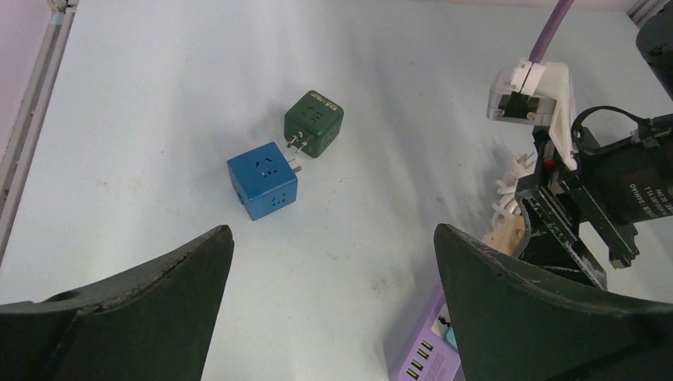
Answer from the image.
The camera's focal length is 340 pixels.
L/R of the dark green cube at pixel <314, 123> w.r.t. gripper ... Left
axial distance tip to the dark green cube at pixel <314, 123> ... 24.8 cm
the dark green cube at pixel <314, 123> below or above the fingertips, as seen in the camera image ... Above
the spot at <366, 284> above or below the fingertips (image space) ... Below
